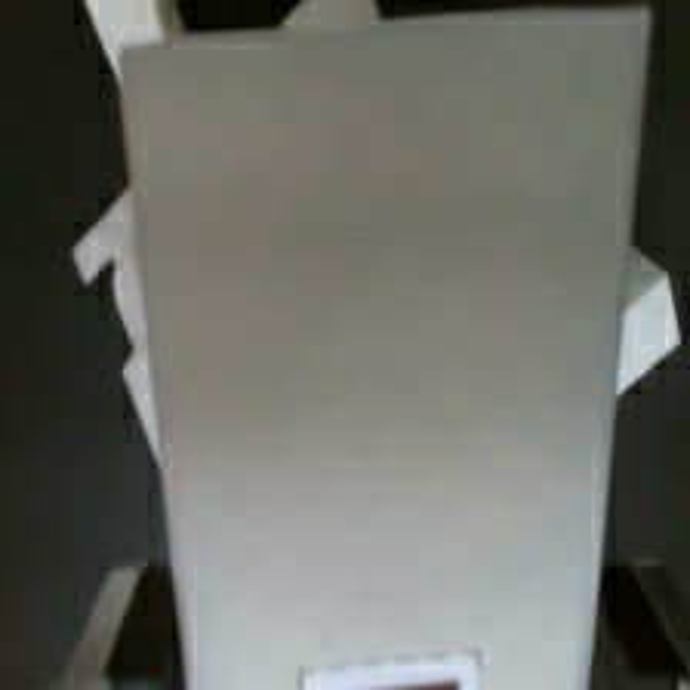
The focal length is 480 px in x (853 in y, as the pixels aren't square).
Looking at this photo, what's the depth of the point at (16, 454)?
Estimated at 233 millimetres.
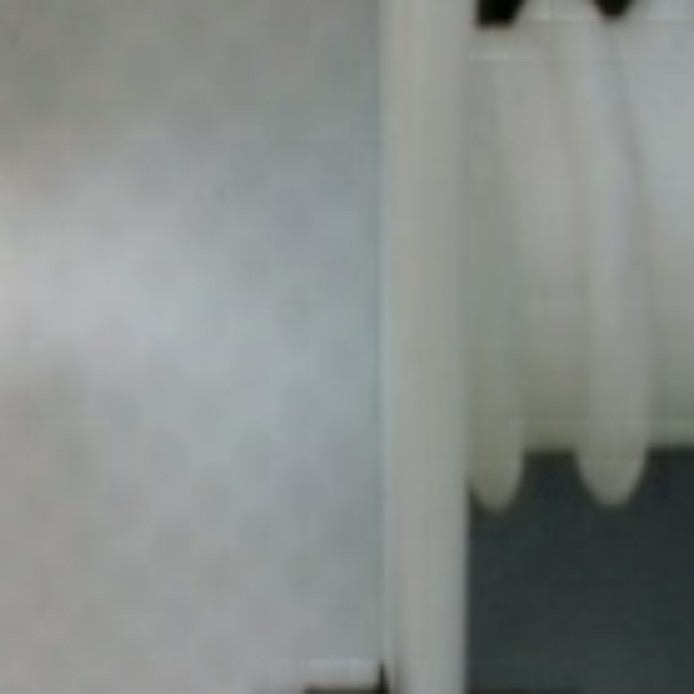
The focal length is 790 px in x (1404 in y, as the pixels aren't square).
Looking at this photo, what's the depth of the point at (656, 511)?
Estimated at 104 millimetres.
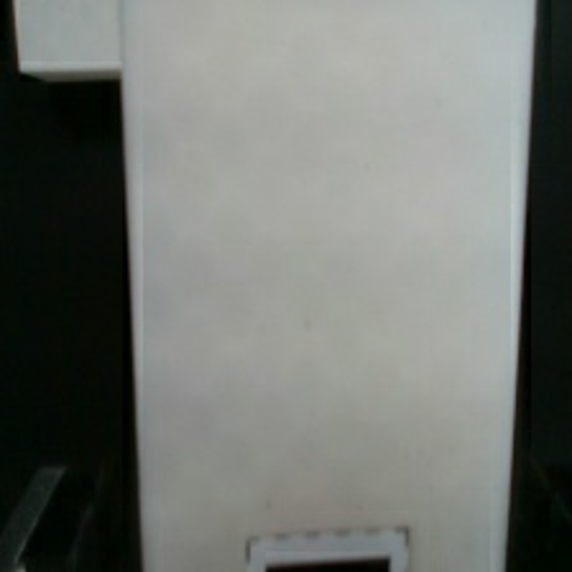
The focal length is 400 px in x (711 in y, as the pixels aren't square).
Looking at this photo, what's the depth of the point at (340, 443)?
Estimated at 62 millimetres.
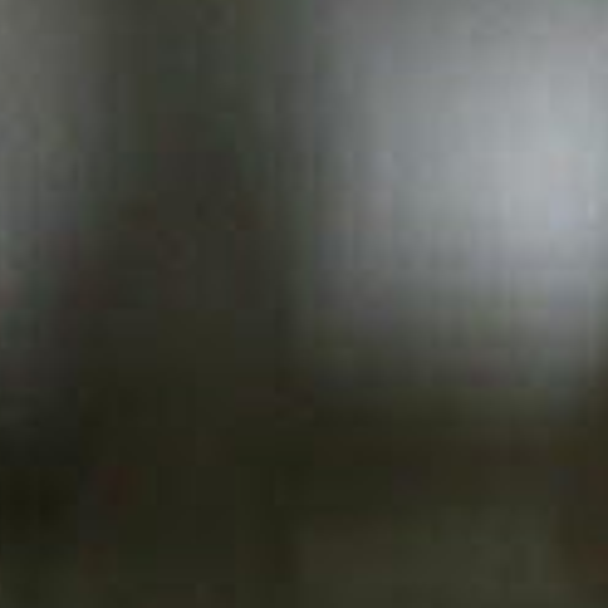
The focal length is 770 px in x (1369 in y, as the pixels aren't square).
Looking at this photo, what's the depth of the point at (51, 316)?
Estimated at 82 millimetres.
